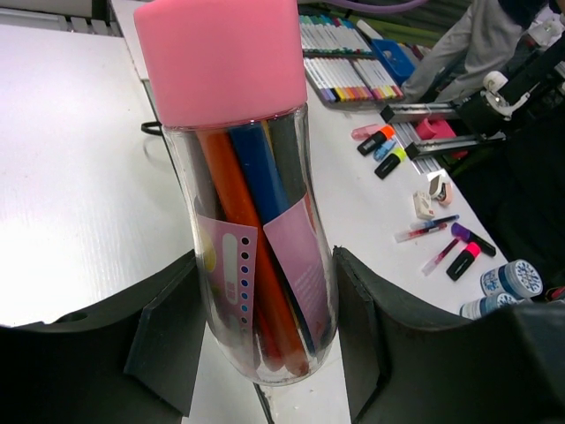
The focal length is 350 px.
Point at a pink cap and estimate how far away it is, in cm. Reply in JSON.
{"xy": [224, 62], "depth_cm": 7.8}
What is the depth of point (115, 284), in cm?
37.8
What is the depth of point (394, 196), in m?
0.668
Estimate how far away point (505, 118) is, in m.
0.884
